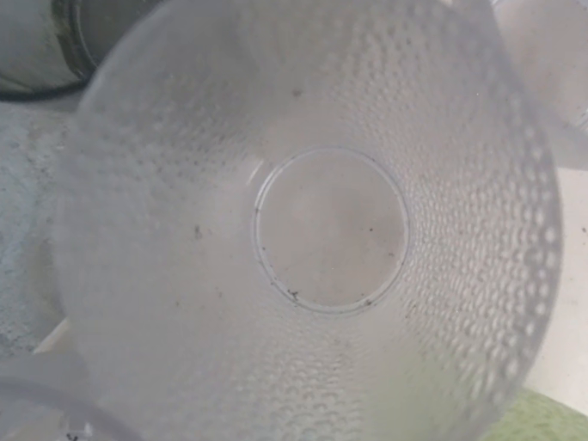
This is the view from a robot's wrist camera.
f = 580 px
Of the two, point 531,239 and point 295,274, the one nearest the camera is point 531,239.
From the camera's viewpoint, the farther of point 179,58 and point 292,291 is point 292,291.
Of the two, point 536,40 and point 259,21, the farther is point 536,40.
